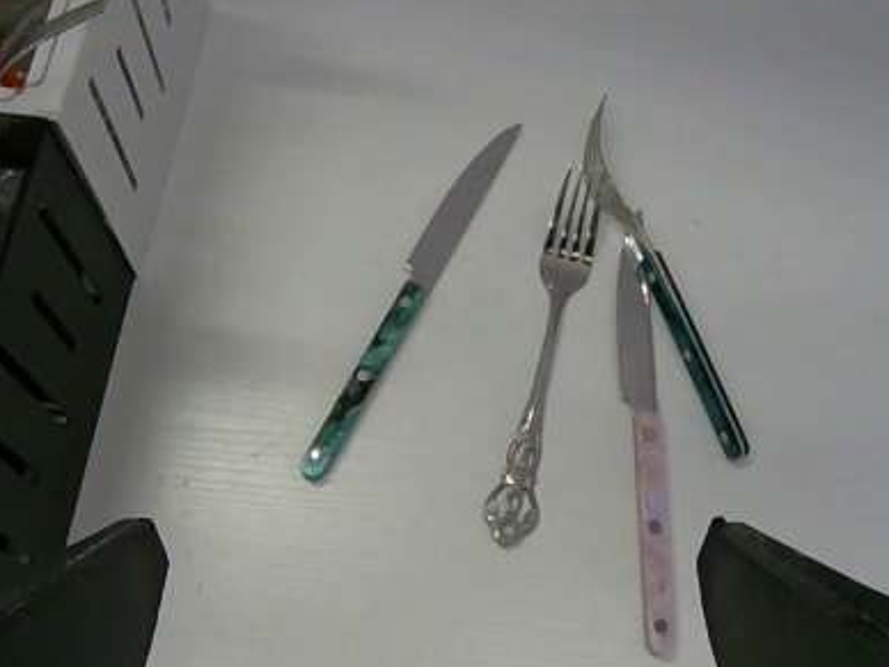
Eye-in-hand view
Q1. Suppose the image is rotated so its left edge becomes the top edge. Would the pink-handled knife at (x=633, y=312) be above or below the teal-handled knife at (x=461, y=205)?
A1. below

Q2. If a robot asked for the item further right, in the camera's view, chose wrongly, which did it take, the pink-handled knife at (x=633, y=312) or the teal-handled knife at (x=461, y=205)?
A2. the teal-handled knife

